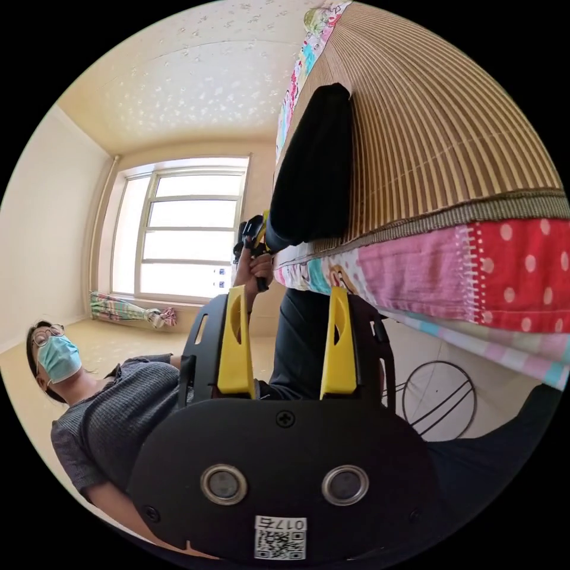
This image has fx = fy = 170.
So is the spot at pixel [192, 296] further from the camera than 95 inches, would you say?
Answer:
no
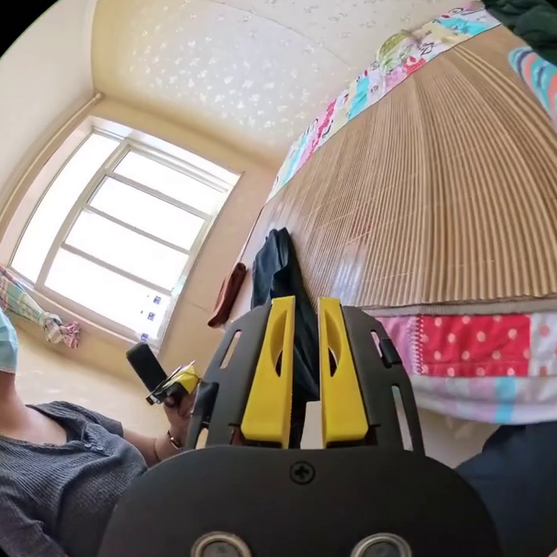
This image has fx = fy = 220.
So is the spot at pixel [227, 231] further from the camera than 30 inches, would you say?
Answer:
yes
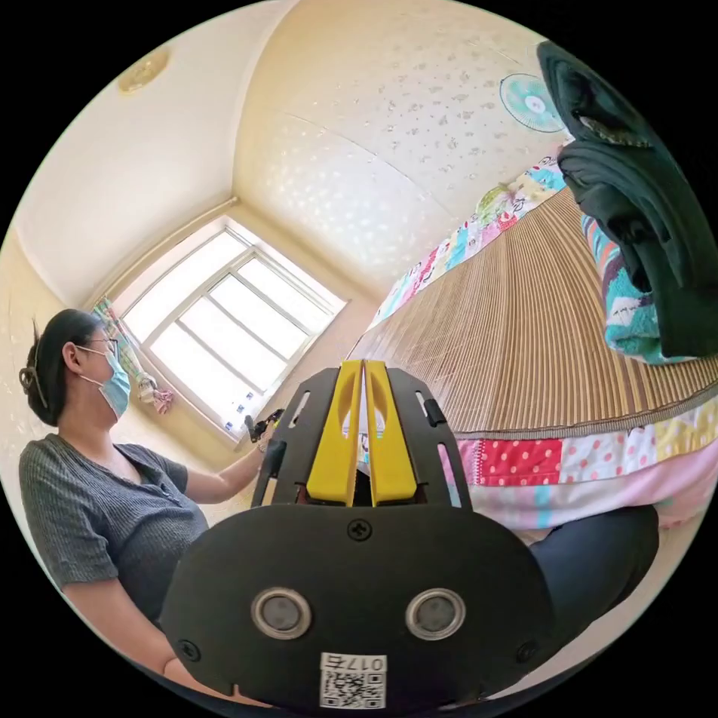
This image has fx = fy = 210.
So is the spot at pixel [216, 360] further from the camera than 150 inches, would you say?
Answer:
no
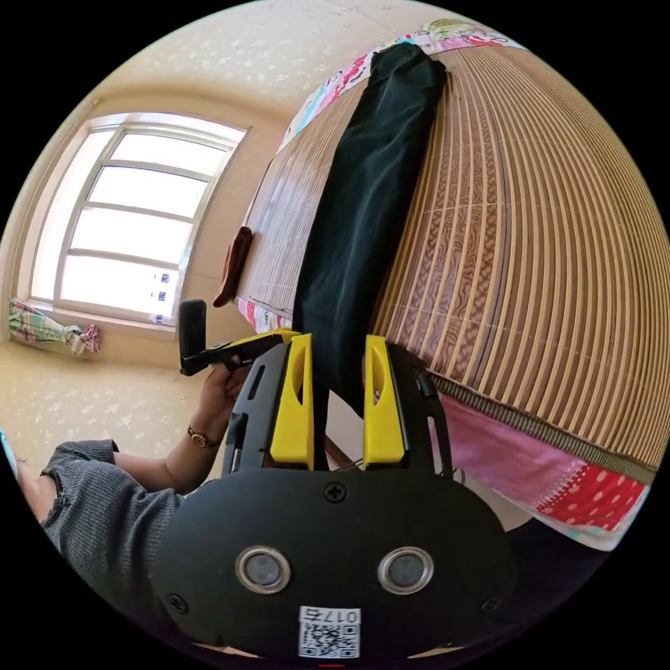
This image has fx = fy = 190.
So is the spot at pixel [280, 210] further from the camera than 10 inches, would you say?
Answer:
yes
